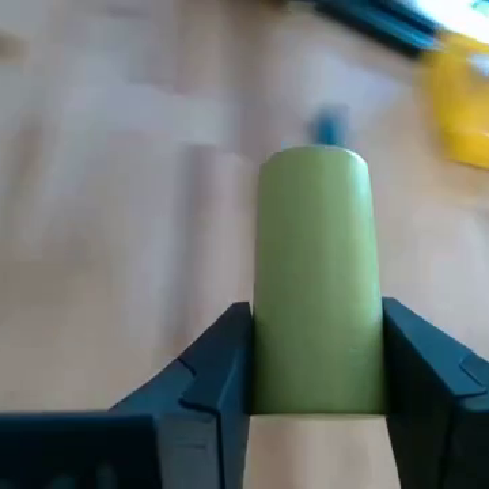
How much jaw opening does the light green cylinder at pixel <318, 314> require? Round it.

The light green cylinder at pixel <318, 314>: about 3 cm.

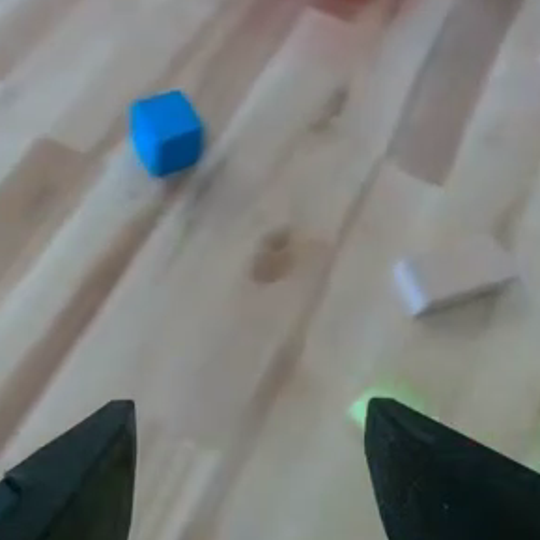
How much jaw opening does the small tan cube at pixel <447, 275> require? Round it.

The small tan cube at pixel <447, 275>: about 3 cm.

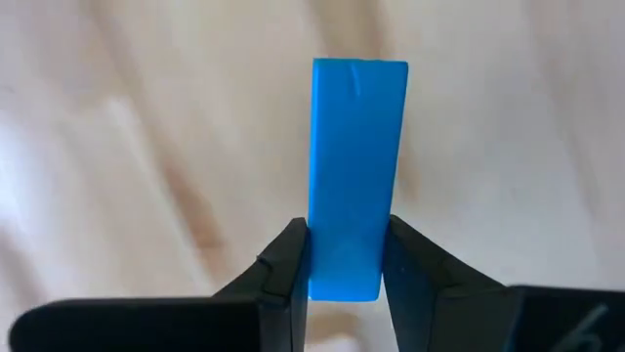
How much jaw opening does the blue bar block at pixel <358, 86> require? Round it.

The blue bar block at pixel <358, 86>: about 2 cm.

